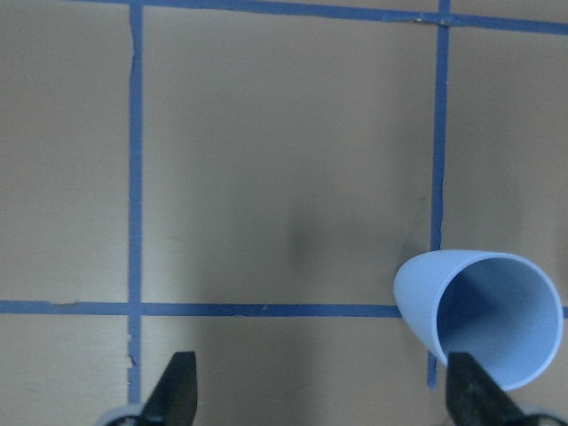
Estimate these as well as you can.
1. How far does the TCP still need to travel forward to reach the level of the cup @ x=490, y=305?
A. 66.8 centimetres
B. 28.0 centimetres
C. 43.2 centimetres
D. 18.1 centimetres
D
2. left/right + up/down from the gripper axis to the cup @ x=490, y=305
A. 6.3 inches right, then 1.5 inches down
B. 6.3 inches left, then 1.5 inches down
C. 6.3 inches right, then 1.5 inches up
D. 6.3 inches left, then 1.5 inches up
A
